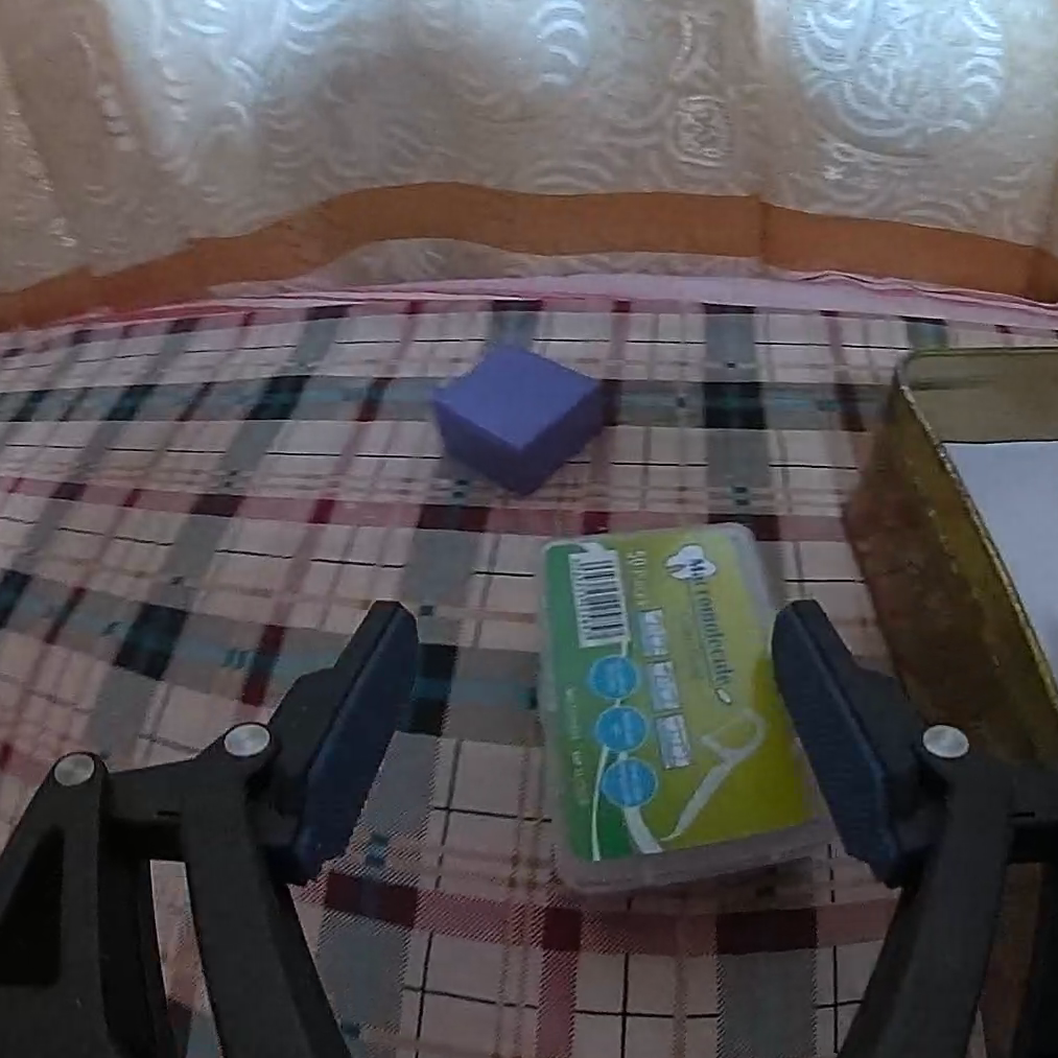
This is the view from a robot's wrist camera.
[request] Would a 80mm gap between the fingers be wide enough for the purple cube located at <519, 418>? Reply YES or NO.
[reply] YES.
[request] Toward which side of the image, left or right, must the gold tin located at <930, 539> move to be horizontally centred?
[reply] Left.
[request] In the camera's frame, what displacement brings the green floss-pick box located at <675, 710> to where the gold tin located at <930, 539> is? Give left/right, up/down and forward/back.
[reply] 58mm to the right, 29mm up, 13mm forward.
